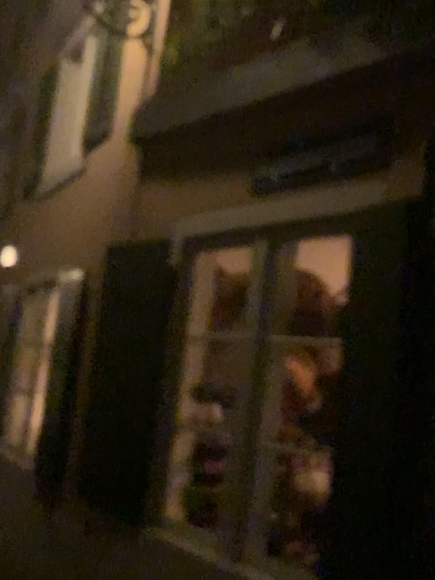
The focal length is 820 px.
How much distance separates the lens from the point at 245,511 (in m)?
3.78

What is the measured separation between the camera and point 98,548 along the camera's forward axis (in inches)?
181

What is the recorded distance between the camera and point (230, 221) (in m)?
4.09

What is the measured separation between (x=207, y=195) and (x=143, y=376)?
3.41ft

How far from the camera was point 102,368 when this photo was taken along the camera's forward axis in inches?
188

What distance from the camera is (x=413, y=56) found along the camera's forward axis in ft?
10.3

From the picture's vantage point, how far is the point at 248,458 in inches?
149

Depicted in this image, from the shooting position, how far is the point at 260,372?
3.76 meters

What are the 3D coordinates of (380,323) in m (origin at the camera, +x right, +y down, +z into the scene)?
(0.59, 0.12, 2.96)

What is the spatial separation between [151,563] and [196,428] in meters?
0.72

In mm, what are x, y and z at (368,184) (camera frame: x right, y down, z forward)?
(615, -429, 3300)

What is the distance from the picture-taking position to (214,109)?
4142 millimetres

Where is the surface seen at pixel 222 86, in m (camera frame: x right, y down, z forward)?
(0.02, -1.02, 4.08)

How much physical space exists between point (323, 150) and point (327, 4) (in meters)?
0.76

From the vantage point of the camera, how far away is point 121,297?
15.5 feet
